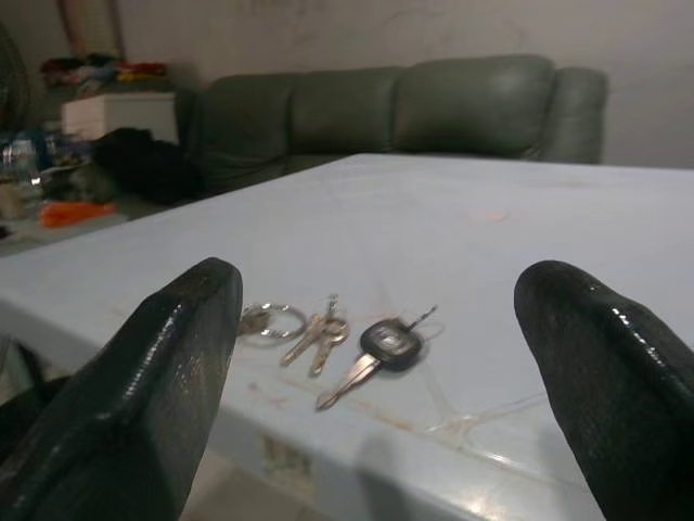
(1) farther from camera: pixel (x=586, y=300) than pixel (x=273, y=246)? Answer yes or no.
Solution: no
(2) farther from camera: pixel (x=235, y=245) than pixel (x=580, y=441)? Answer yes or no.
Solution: yes
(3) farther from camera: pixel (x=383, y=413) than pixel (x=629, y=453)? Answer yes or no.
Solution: yes
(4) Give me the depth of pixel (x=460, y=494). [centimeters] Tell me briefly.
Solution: Close to 17.8 centimetres.
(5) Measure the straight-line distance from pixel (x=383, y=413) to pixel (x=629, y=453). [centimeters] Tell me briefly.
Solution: Around 16.6 centimetres.
